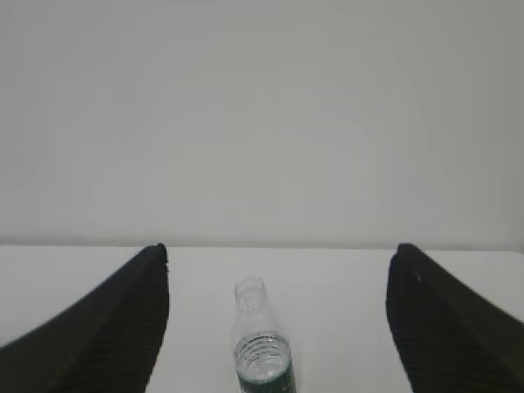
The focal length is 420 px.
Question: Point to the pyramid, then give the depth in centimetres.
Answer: I don't see the pyramid anywhere in the frame.

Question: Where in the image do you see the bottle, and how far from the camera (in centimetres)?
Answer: 261,345, 41.6 centimetres

